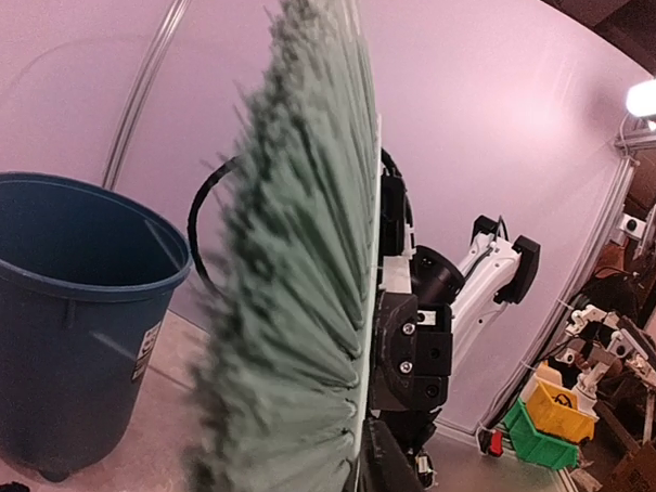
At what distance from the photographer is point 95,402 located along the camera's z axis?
0.915 ft

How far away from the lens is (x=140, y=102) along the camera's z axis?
0.77m

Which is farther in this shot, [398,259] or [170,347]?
[170,347]

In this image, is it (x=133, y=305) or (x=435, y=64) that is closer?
(x=133, y=305)

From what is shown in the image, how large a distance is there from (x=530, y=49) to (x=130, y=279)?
80.7cm

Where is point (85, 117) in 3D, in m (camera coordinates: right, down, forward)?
(-0.493, -0.261, 0.641)

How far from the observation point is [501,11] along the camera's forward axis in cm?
62.6

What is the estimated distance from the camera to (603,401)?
3085 mm

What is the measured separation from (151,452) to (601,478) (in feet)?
10.86

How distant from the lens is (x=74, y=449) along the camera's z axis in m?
0.28

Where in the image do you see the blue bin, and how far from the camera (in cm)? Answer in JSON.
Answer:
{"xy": [56, 344], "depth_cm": 22.5}

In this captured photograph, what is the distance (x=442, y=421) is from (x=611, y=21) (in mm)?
2910

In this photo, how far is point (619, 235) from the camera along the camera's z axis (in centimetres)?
63.0

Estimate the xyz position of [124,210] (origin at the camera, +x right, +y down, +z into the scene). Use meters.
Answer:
(-0.239, -0.041, 0.406)

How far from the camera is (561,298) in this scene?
0.69 metres

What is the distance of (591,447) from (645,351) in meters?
3.05

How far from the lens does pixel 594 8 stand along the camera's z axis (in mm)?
1880

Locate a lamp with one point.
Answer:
[653,94]

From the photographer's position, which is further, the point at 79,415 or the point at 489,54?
the point at 489,54

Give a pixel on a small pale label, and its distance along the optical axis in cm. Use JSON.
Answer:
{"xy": [146, 350], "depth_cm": 31.8}
